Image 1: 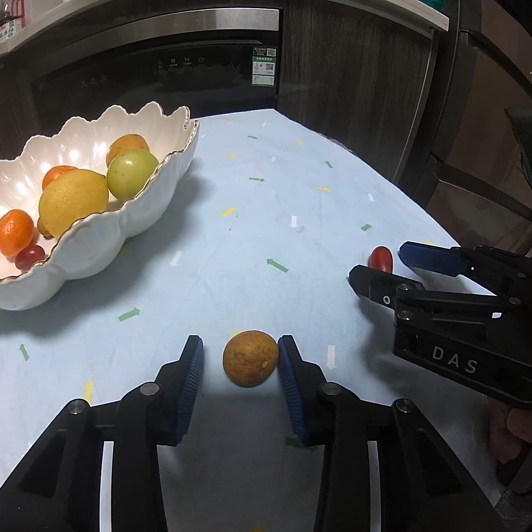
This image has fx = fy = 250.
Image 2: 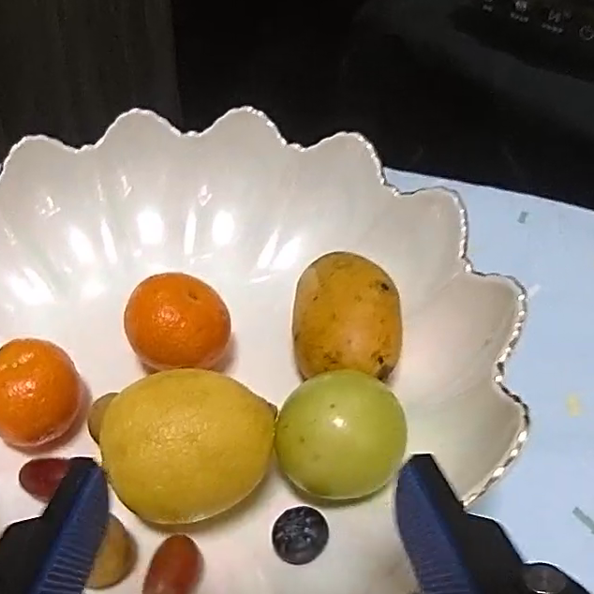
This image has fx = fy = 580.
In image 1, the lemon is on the left.
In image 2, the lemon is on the left.
